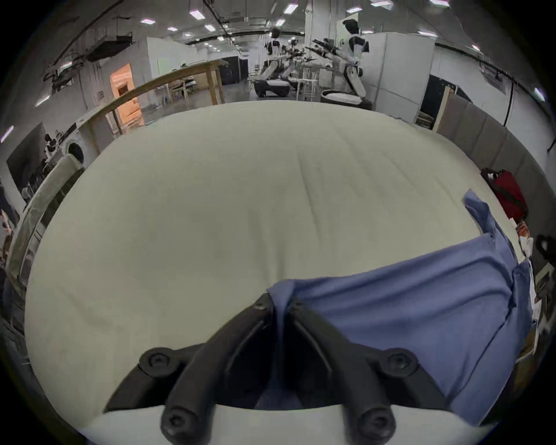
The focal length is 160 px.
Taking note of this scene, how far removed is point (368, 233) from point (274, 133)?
295 millimetres

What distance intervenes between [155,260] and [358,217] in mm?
239

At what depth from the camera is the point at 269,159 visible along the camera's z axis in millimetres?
261

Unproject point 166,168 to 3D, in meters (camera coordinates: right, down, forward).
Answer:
(-0.219, -0.107, 0.262)

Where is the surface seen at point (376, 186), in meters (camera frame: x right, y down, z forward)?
(0.154, -0.057, 0.224)

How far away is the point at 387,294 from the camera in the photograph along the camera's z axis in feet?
0.444

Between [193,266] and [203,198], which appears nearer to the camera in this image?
[193,266]

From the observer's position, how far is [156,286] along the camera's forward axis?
127 mm

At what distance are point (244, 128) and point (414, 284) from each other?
453 millimetres

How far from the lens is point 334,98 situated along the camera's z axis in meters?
1.649

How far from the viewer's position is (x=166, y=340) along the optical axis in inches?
3.83

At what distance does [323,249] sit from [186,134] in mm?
461

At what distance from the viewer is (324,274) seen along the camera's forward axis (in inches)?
5.55

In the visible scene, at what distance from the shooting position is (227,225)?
17.5cm

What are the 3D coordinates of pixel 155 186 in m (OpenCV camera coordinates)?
(-0.210, -0.062, 0.227)

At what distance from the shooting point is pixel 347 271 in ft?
0.468

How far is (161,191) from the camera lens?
0.713ft

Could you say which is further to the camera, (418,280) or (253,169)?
(253,169)

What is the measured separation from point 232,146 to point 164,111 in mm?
5485

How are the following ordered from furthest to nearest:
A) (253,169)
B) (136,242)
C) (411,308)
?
(253,169), (136,242), (411,308)

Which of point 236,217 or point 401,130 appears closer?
point 236,217

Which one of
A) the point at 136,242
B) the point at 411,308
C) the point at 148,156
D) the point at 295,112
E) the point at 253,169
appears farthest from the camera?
the point at 295,112

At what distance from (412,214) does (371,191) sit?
7.2cm
